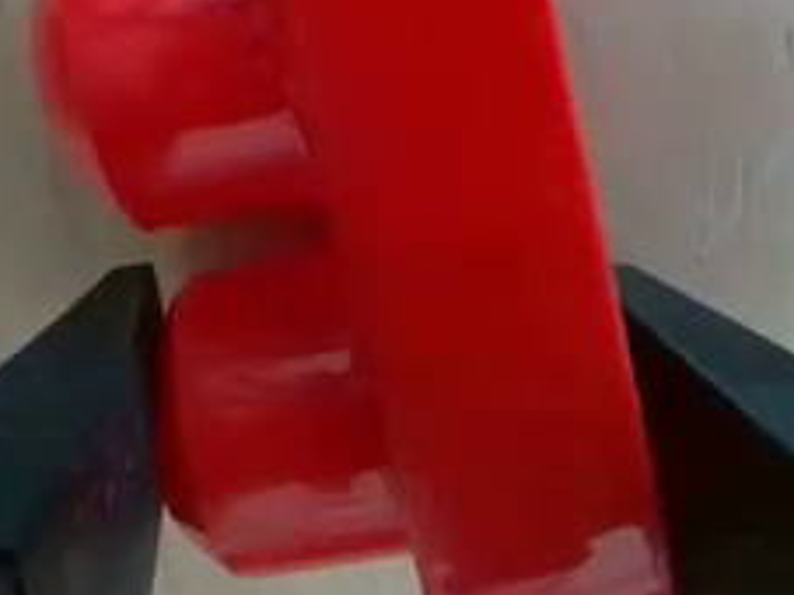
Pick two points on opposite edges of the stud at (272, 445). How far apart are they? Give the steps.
True size ≈ 2.5 cm
Endpoints: (235, 264), (299, 569)
Size in the image = √((299 − 235)² + (569 − 264)²) = 312 px
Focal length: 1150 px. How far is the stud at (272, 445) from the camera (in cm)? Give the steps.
Distance from the camera = focal length × true size ÷ size in the image = 1150 × 2.5 ÷ 312 = 9.2 cm
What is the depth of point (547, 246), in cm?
7.9
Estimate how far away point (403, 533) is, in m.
0.091
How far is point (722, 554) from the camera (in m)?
0.078
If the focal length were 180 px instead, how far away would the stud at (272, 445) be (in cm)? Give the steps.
Distance from the camera = focal length × true size ÷ size in the image = 180 × 2.5 ÷ 312 = 1.4 cm
